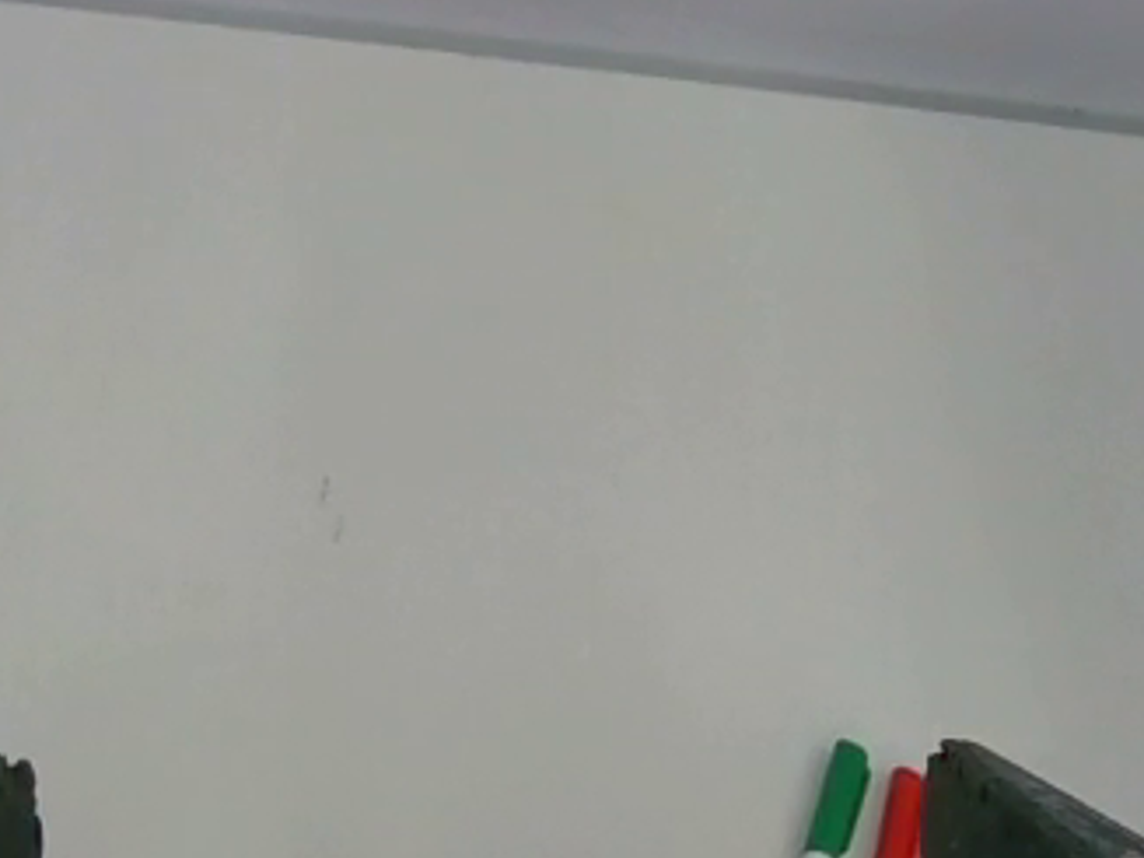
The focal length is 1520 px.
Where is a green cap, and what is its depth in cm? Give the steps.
Location: (848, 775)
Opposite edges: (826, 852), (857, 744)
Size in pixels = sqrt((857 - 826)^2 + (852 - 744)^2) = 112 px
True size: about 3.7 cm
Depth = focal length * true size / size in pixels = 1520 * 3.7 / 112 = 50.2 cm
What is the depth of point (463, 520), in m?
0.52
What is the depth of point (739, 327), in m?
0.59
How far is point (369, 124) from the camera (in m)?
0.62
